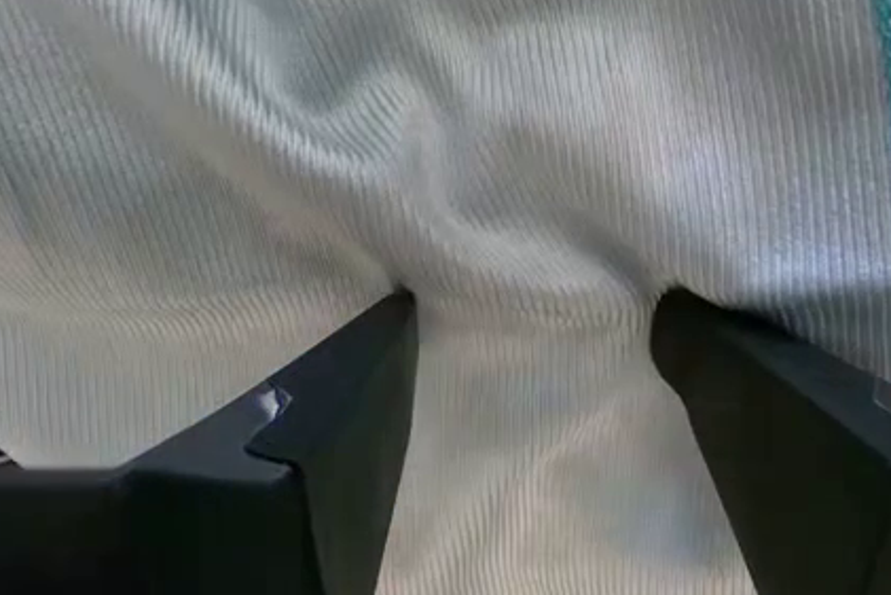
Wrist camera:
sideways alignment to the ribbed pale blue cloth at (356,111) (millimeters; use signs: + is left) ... 31
